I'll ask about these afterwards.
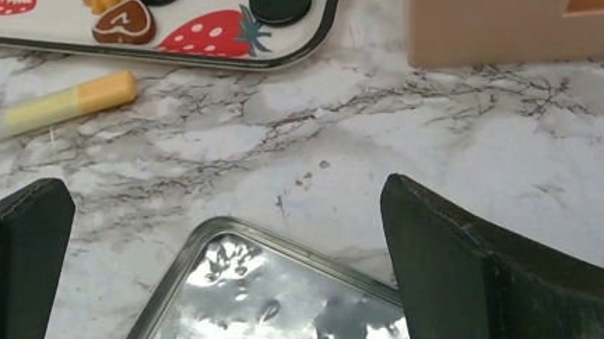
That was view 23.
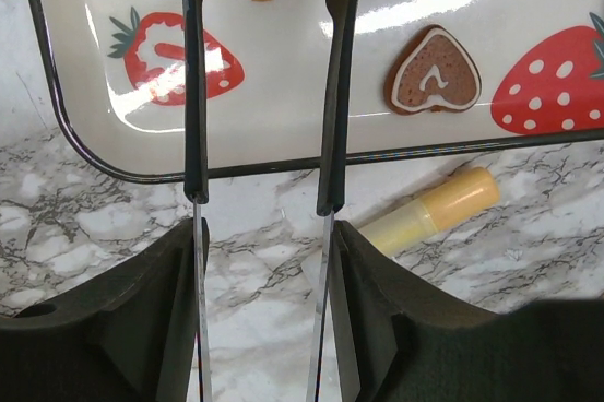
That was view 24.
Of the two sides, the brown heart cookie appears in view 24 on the right.
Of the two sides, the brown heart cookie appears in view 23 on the left.
